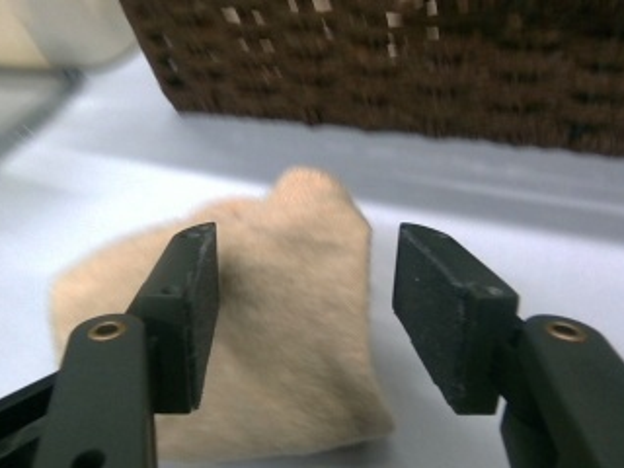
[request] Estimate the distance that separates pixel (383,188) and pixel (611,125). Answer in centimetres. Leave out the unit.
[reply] 7.7
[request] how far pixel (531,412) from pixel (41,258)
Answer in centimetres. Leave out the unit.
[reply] 17.9
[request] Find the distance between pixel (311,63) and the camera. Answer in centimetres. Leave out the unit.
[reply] 17.5
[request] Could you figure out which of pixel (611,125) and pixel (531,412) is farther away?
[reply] pixel (611,125)
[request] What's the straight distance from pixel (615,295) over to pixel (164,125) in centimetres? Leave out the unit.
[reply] 20.2
